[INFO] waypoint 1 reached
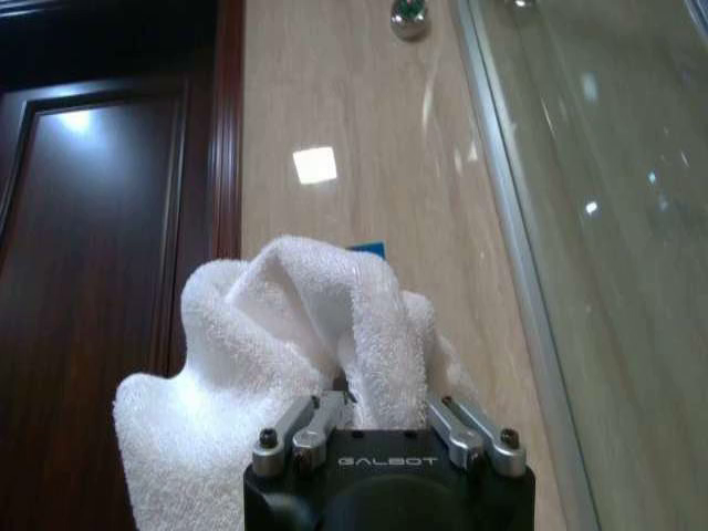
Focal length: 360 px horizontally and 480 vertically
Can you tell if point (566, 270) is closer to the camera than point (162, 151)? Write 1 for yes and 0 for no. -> 1
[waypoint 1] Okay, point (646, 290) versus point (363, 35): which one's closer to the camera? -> point (646, 290)
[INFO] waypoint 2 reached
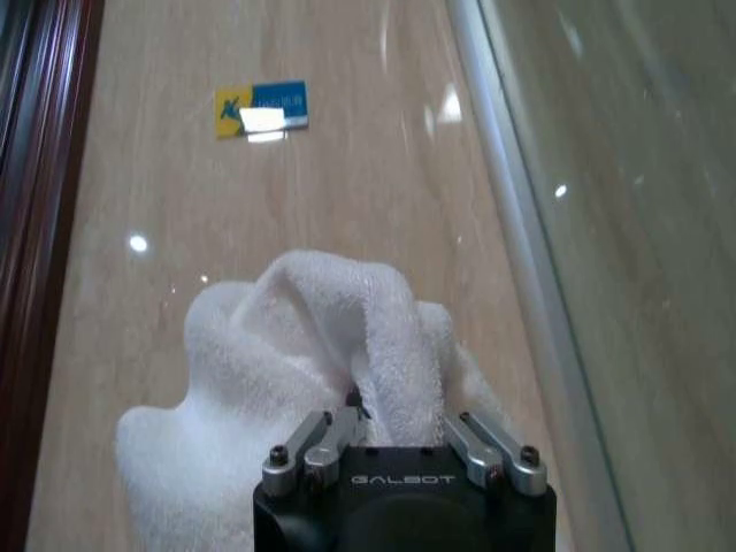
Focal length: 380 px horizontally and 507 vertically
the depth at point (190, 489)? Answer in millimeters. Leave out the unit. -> 183
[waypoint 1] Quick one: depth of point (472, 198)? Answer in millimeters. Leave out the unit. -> 590
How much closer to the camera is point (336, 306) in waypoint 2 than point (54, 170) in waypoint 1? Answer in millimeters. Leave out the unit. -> 566
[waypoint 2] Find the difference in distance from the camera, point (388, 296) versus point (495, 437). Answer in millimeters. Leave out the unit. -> 30
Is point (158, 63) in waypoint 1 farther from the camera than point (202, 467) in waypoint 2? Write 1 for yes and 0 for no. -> 1
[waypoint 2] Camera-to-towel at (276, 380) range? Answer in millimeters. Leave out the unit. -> 191
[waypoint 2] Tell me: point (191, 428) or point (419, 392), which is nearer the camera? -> point (419, 392)
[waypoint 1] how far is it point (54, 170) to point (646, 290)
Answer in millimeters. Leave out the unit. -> 1099
